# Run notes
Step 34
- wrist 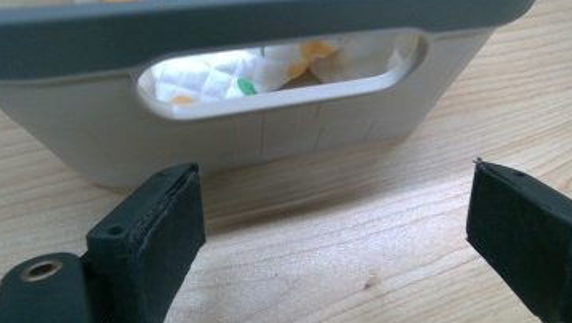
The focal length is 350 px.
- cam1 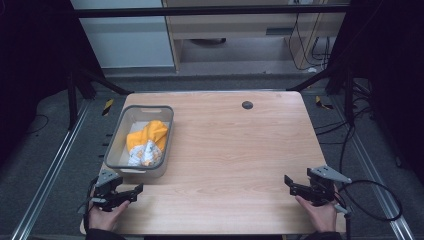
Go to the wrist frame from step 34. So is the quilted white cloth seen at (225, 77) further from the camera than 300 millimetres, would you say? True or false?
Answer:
false
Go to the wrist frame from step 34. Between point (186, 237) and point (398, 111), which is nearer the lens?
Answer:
point (186, 237)
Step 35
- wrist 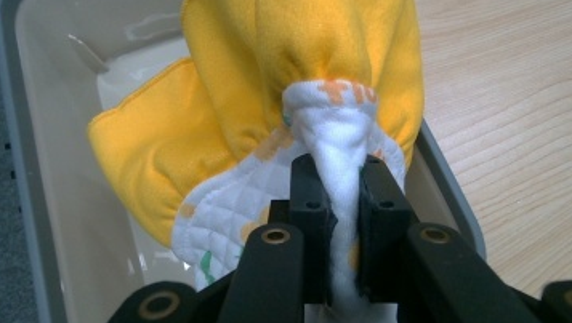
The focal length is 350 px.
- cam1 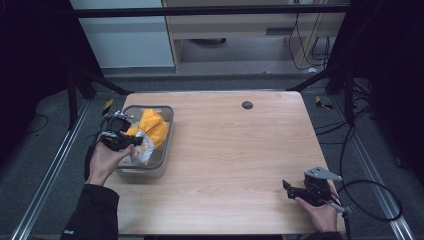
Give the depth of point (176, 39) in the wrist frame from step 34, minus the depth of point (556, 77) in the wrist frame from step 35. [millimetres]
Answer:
-196 millimetres
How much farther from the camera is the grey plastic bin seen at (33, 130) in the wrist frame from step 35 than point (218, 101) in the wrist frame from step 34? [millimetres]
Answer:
75 millimetres
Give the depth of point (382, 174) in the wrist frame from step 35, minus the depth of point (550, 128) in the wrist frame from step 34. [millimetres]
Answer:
-98 millimetres
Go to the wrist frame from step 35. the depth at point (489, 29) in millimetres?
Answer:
292 millimetres
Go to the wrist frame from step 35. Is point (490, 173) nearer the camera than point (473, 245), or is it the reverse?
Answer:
point (473, 245)
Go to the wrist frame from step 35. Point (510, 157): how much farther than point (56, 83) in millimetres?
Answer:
34 millimetres
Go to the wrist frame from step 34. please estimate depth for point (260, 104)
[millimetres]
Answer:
113 millimetres
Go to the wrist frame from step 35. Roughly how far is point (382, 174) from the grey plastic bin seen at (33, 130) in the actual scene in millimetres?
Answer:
186 millimetres
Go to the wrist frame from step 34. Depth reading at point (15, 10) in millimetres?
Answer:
70 millimetres
